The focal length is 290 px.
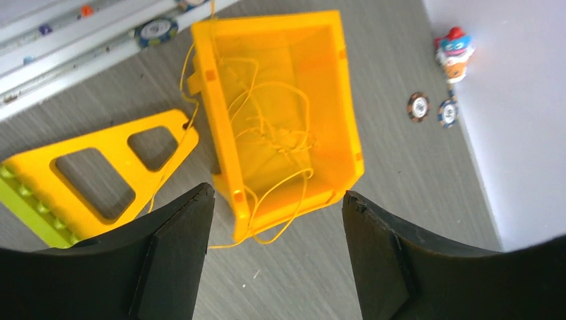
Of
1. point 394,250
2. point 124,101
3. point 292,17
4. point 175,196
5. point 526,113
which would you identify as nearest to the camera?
point 394,250

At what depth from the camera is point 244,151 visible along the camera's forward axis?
288mm

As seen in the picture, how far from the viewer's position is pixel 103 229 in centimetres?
23.0

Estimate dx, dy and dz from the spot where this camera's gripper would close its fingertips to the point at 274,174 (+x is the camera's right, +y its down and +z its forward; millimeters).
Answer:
(-6, -4, 155)

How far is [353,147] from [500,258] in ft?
0.700

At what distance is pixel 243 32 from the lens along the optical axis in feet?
0.657

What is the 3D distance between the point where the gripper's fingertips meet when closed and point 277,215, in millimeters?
121

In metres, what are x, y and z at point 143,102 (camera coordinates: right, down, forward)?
(-0.120, -0.050, 0.247)

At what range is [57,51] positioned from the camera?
0.232 metres

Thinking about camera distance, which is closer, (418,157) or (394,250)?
(394,250)

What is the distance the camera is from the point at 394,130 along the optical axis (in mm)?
378

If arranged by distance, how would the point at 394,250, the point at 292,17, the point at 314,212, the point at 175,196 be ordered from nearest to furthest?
the point at 394,250
the point at 292,17
the point at 175,196
the point at 314,212

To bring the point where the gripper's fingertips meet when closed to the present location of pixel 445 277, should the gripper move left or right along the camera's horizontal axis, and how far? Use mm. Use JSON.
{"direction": "right", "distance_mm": 35}

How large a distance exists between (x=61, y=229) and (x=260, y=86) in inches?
7.98

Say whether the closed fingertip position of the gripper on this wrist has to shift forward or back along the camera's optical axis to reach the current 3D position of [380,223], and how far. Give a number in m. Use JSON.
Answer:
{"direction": "back", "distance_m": 0.055}

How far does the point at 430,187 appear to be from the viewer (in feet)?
1.380

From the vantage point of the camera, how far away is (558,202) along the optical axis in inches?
16.35

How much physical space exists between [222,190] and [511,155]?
0.433 metres

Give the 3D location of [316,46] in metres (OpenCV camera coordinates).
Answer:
(0.029, -0.101, 0.253)

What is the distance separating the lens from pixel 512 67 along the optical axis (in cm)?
35.8

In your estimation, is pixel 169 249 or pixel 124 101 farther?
pixel 124 101

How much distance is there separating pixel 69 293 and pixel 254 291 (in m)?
0.287

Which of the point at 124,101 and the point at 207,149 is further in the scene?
the point at 207,149

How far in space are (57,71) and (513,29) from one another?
1.536 feet

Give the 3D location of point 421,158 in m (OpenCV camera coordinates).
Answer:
(0.196, -0.003, 0.407)

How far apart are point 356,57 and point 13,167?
334mm

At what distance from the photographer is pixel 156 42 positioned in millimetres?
244
